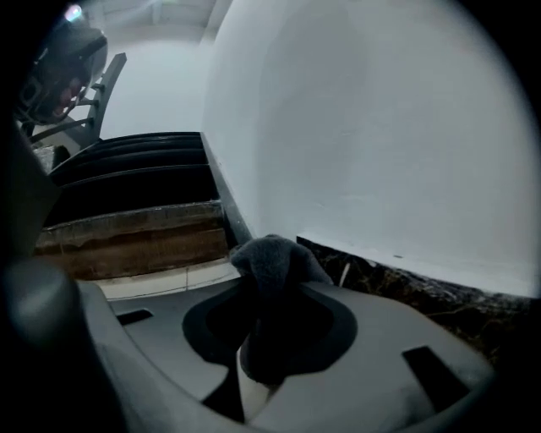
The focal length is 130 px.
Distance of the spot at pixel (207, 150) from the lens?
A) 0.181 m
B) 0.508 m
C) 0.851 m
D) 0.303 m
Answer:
B)
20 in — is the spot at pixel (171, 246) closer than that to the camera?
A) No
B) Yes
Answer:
B)
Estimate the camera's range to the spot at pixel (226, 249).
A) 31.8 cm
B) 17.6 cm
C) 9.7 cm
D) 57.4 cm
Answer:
A)
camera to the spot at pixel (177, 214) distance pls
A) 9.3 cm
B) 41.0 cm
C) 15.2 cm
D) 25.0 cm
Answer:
D)
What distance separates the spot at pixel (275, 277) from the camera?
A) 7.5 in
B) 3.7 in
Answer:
B)
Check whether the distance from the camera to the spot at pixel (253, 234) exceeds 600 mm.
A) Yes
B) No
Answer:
B)
